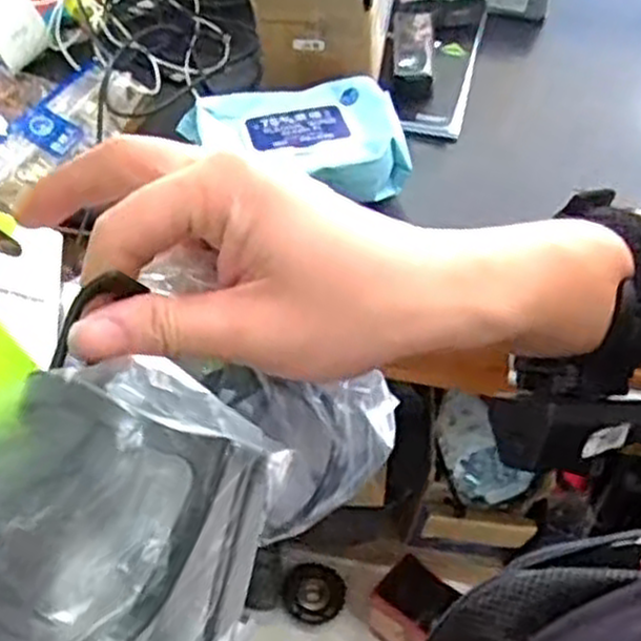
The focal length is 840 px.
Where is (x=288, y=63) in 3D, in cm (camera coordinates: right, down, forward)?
(-3.3, -25.6, 84.4)

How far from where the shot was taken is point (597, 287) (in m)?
0.31

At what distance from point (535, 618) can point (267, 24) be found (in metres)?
0.60

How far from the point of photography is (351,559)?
146.2 centimetres

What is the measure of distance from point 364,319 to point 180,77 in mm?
689

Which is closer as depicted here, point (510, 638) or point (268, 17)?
point (510, 638)

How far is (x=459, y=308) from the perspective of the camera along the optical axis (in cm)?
27.9

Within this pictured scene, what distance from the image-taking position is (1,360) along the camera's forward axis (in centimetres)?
30.1

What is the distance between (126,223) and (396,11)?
730 mm

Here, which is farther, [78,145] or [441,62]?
[441,62]

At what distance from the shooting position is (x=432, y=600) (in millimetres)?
1296

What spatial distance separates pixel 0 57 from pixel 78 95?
0.337ft

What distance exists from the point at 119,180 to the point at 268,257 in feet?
0.24

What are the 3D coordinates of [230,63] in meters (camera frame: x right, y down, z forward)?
(-0.098, -0.277, 0.912)

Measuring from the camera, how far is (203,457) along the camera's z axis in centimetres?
21.3

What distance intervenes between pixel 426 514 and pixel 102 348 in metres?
1.01

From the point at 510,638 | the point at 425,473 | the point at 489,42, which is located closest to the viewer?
the point at 510,638

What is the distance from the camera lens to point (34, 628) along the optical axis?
20.2 cm

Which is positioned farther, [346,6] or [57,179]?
[346,6]

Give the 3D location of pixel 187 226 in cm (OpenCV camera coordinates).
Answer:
(-4.3, -3.0, 26.7)

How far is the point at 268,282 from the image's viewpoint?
264mm

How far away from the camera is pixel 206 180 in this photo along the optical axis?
0.26 metres

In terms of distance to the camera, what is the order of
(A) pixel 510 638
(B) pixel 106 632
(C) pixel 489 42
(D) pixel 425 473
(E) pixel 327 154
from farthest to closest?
(D) pixel 425 473 > (C) pixel 489 42 > (E) pixel 327 154 > (A) pixel 510 638 > (B) pixel 106 632
